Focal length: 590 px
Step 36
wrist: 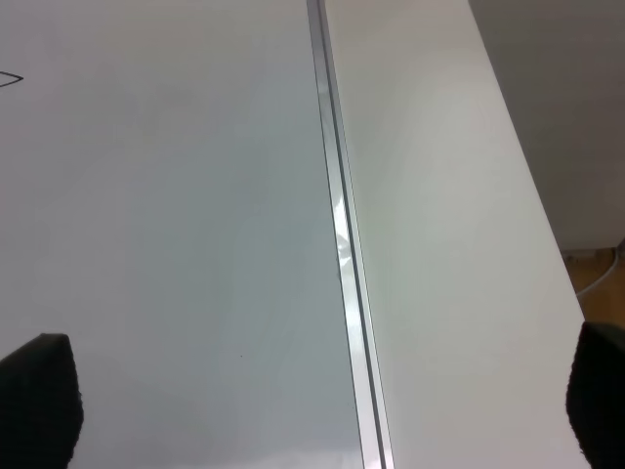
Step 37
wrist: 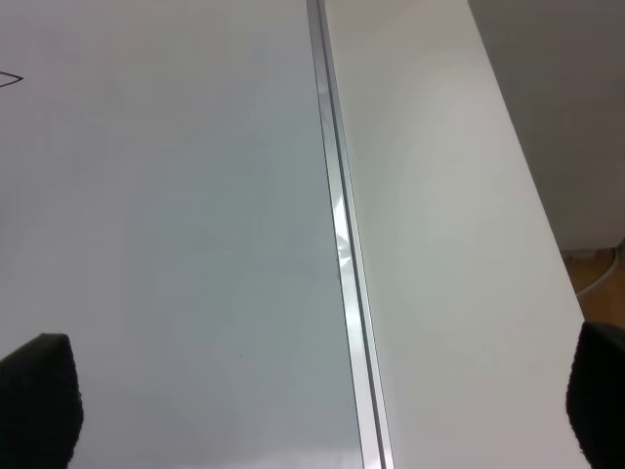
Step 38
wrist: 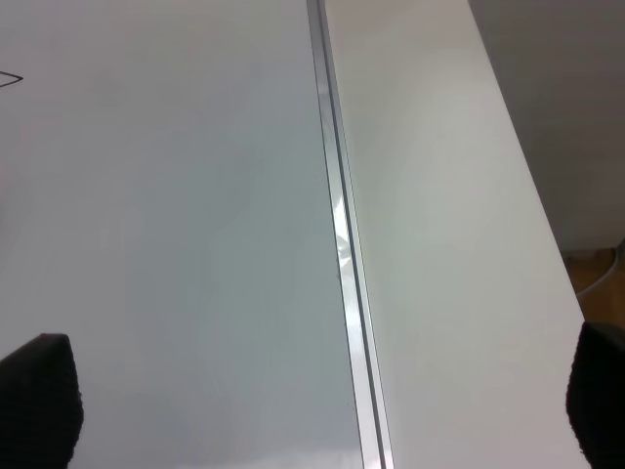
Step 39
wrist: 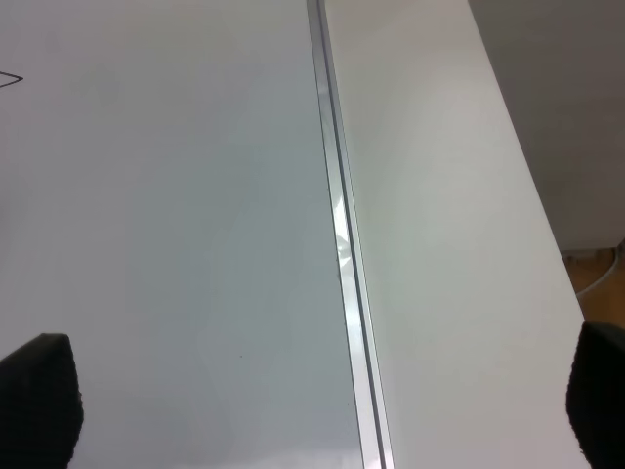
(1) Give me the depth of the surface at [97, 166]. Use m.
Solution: 0.471
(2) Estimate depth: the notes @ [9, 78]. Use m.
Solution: 0.520
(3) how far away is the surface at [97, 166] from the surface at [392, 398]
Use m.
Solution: 0.285
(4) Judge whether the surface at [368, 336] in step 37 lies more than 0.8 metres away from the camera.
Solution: no
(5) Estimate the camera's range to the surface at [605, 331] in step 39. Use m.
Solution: 0.116
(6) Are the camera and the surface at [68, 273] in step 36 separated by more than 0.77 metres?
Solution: no
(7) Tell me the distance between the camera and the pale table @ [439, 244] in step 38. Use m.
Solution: 0.461
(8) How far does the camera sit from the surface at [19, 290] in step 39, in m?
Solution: 0.402
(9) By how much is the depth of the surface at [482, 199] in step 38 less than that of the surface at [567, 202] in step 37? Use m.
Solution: 0.639
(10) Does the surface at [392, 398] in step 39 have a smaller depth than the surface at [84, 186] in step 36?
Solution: yes
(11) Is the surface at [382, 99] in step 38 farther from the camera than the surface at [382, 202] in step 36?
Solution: yes
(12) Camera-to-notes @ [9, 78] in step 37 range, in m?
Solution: 0.520
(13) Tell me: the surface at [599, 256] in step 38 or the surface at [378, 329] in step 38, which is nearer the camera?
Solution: surface at [378, 329] in step 38
